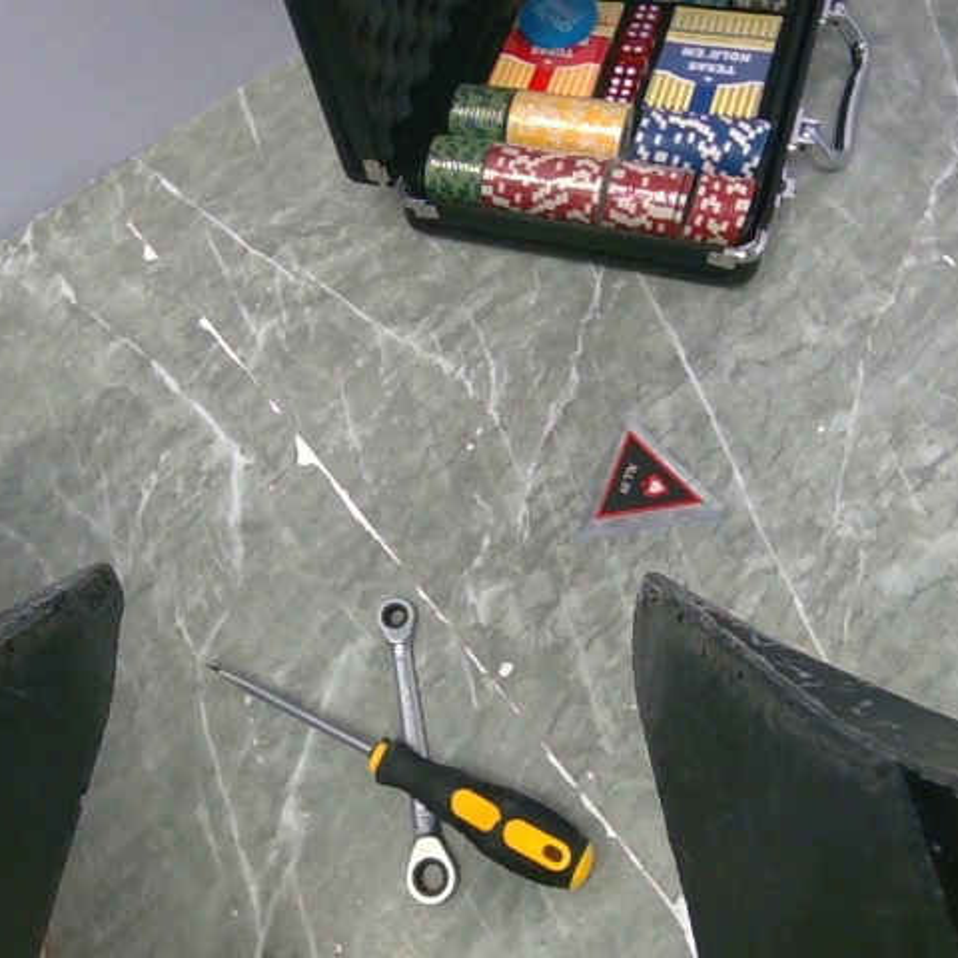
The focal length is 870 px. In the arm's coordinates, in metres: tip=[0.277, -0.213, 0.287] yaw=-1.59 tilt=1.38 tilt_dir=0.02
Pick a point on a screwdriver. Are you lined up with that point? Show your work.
Screwdriver: pixel (521, 833)
Where the gripper would land if lowered vertically: (485, 798)
Error right in the picture ≈ 0.014 m
Error up in the picture ≈ -0.015 m
Picture right, in the arm's axes = (cos(yaw), sin(yaw)) = (cos(-1.59), sin(-1.59)) = (-0.019, -1.000)
Picture up, in the arm's axes = (-sin(yaw), cos(yaw)) = (1.000, -0.019)
Move = error right × picture right + error up × picture up = 0.014 × (-0.019, -1.000) + (-0.015) × (1.000, -0.019) = (-0.015, -0.014) m
New position = tip + move = (0.277, -0.213) + (-0.015, -0.014) = (0.262, -0.227) m
Distance to move = √((-0.015)² + (-0.014)²) = 0.021 m
Lined up (within 0.02 m)? 0.021 ≥ 0.02, so no
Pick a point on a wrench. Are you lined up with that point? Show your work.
Wrench: pixel (434, 877)
Where the gripper would land if lowered vertically: (485, 798)
Error right in the picture ≈ -0.025 m
Error up in the picture ≈ -0.029 m
Picture right, in the arm's axes = (cos(yaw), sin(yaw)) = (cos(-1.59), sin(-1.59)) = (-0.019, -1.000)
Picture up, in the arm's axes = (-sin(yaw), cos(yaw)) = (1.000, -0.019)
Move = error right × picture right + error up × picture up = -0.025 × (-0.019, -1.000) + (-0.029) × (1.000, -0.019) = (-0.029, 0.026) m
New position = tip + move = (0.277, -0.213) + (-0.029, 0.026) = (0.248, -0.187) m
Distance to move = √((-0.029)² + 0.026²) = 0.039 m
Lined up (within 0.02 m)? 0.039 ≥ 0.02, so no
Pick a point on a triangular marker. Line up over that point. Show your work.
Triangular marker: pixel (651, 497)
Where the gripper would land if lowered vertically: (485, 798)
Error right in the picture ≈ 0.085 m
Error up in the picture ≈ 0.145 m
Picture right, in the arm's axes = (cos(yaw), sin(yaw)) = (cos(-1.59), sin(-1.59)) = (-0.019, -1.000)
Picture up, in the arm's axes = (-sin(yaw), cos(yaw)) = (1.000, -0.019)
Move = error right × picture right + error up × picture up = 0.085 × (-0.019, -1.000) + 0.145 × (1.000, -0.019) = (0.143, -0.088) m
New position = tip + move = (0.277, -0.213) + (0.143, -0.088) = (0.420, -0.301) m
Distance to move = √(0.143² + (-0.088)²) = 0.168 m
Lined up to begin with (within 0.02 m)? 0.168 ≥ 0.02, so no
